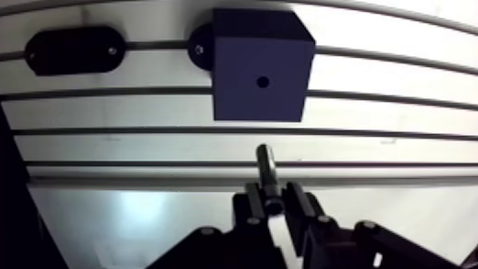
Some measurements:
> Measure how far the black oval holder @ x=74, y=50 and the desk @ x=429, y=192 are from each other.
0.49 metres
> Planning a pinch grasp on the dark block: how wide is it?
0.08 metres
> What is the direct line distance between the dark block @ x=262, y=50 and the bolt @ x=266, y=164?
0.10 metres
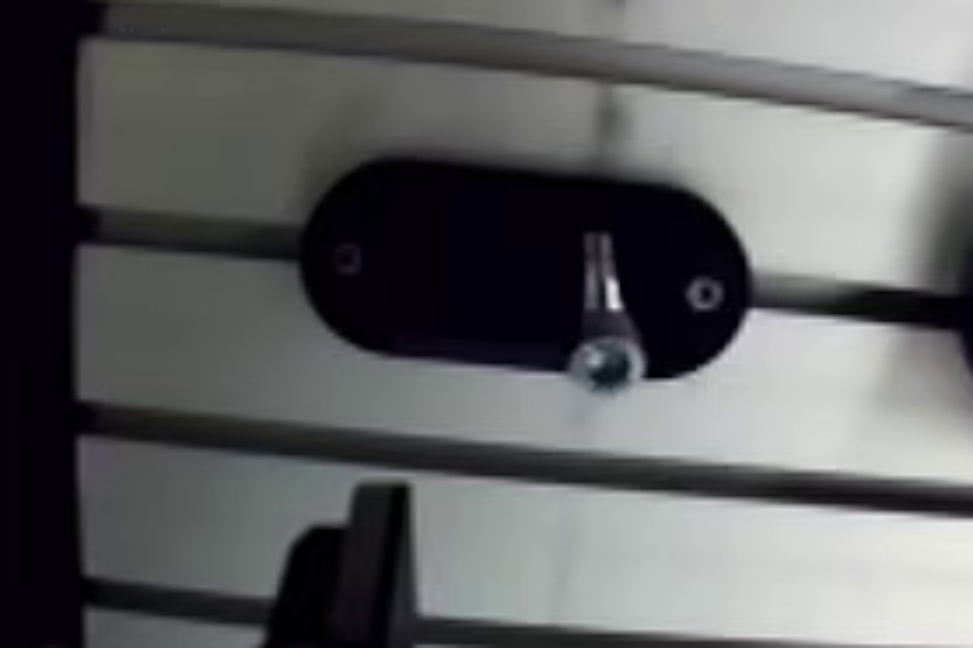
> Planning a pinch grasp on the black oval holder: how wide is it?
0.05 metres
